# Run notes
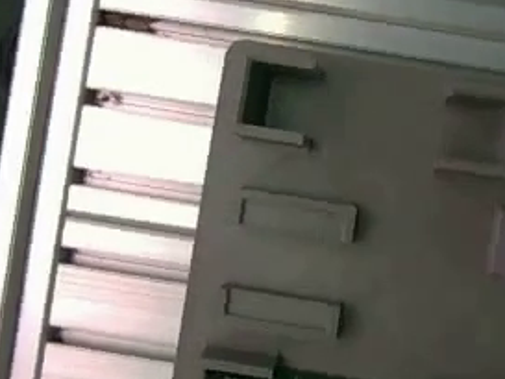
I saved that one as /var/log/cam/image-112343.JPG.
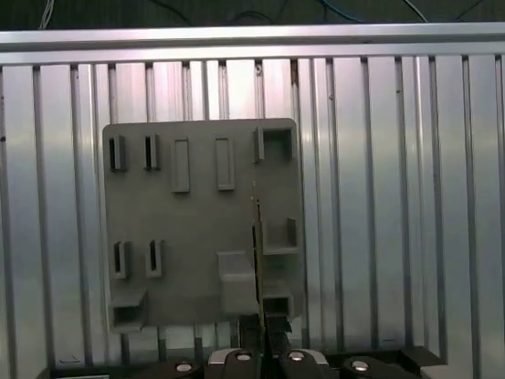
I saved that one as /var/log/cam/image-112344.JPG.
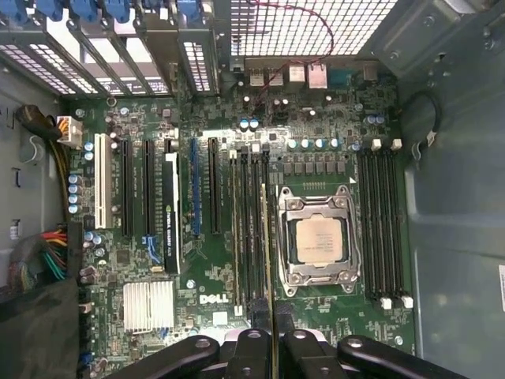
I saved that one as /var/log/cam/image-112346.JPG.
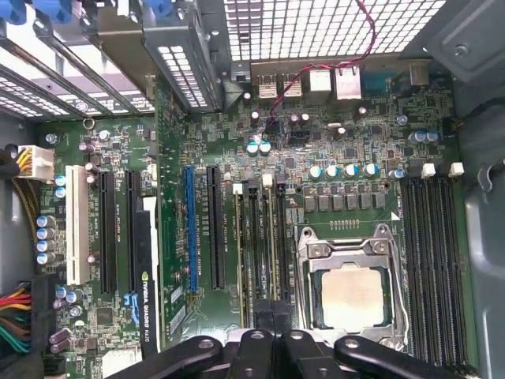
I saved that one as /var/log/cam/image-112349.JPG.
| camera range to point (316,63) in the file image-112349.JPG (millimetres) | 208 |
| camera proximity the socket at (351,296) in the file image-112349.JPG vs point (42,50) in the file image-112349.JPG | point (42,50) in the file image-112349.JPG |
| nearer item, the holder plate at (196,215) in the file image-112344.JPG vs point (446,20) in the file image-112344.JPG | holder plate at (196,215) in the file image-112344.JPG |
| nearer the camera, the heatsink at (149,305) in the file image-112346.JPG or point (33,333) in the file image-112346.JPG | point (33,333) in the file image-112346.JPG |
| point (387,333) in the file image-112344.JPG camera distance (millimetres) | 410 |
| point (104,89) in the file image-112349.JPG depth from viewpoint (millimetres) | 190 |
